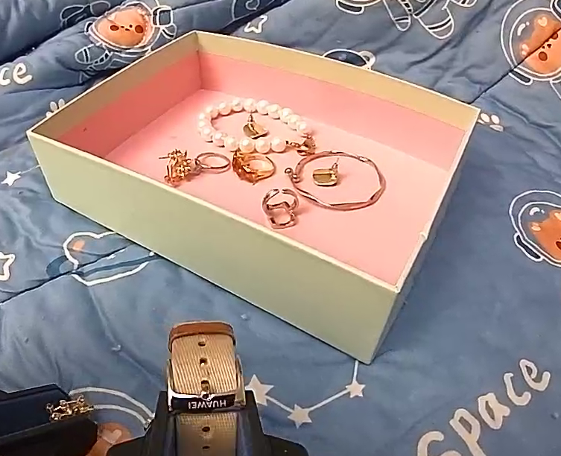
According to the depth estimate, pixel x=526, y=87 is 303 millimeters from the camera.
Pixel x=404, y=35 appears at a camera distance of 326 millimeters.
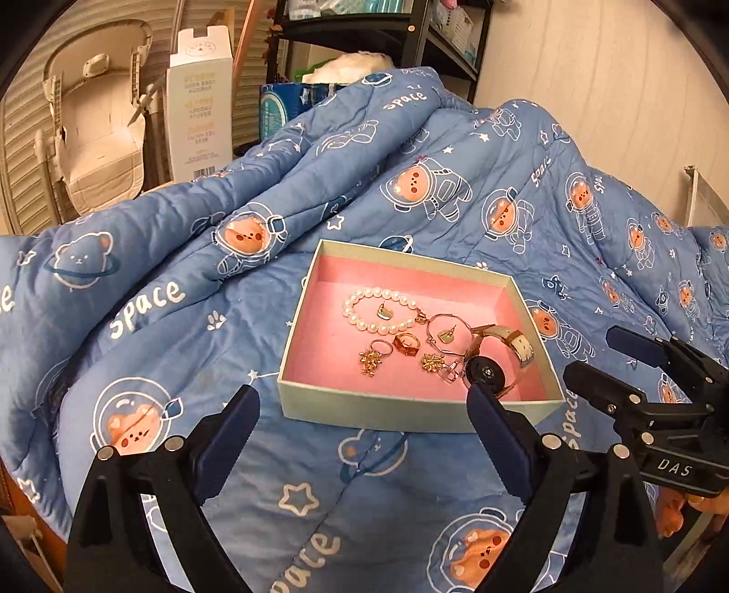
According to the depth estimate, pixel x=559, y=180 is 347 millimeters from the camera.
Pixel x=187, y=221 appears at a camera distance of 202 millimeters.
